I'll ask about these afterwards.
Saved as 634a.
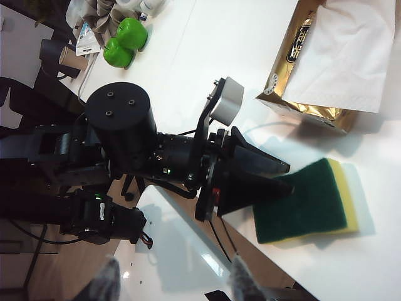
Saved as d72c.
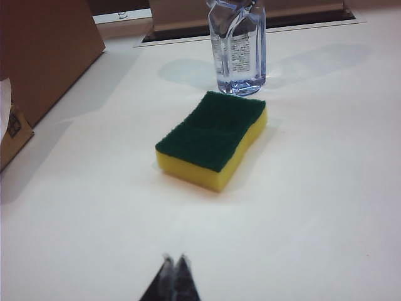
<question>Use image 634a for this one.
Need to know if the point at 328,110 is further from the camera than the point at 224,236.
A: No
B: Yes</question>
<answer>A</answer>
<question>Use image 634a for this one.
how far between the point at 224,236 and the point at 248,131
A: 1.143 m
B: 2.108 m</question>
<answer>A</answer>
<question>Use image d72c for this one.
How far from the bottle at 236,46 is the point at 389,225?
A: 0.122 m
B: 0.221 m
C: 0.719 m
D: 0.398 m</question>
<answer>B</answer>
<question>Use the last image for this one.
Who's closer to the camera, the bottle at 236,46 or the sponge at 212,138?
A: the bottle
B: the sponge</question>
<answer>B</answer>
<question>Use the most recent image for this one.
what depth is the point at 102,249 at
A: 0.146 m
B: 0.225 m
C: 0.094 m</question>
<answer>B</answer>
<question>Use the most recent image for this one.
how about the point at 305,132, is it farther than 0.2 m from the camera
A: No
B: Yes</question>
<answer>B</answer>
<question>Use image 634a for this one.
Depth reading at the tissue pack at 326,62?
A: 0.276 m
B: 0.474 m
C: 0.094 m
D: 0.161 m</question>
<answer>A</answer>
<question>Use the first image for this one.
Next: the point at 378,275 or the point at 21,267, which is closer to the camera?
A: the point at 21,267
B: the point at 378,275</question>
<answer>B</answer>
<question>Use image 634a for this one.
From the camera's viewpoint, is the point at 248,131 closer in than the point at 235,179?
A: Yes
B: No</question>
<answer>B</answer>
